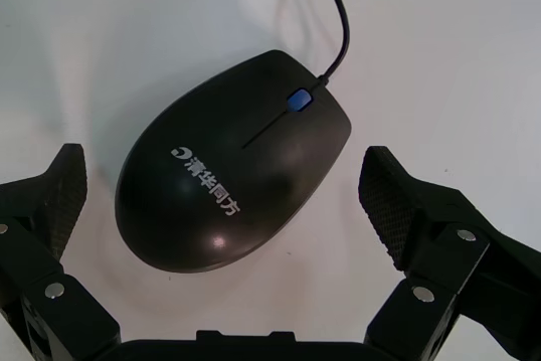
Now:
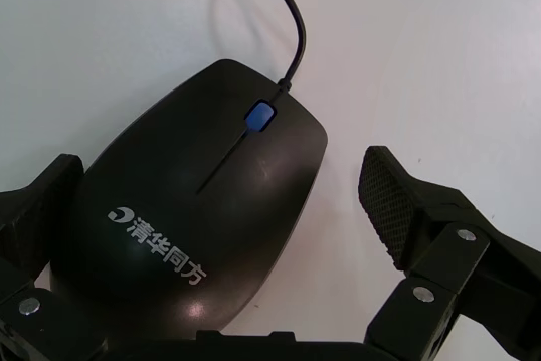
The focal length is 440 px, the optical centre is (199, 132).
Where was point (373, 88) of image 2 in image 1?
[402, 99]
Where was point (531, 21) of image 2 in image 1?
out of view
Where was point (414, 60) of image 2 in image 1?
[444, 83]
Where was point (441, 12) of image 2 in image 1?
[479, 48]
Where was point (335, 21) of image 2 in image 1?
[382, 37]
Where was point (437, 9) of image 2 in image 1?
[476, 45]
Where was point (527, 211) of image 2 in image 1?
hidden
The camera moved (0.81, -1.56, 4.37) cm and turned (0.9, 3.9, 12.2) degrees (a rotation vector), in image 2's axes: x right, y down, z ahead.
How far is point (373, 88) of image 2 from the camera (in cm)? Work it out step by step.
In image 1: (402, 99)
Lens distortion: small
With the camera's turn undone = (402, 99) rotated by (-0.9, -3.9, -12.2) degrees = (356, 69)
Disparity in y = 69 - 88 = -19 px
Pixels from centre = 69 - 132 = -63 px
Depth = (focal length * move down - pixels from centre * move ahead) / disparity = (440 * (-1.56) - (-63) * 4.37) / (-19) = (-686.4 - (-275.31)) / (-19) = -411.09 / (-19) = 21.6 cm
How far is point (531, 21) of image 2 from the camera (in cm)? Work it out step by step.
In image 1: out of view, so can't triangulate
Depth ≈ 25.1 cm
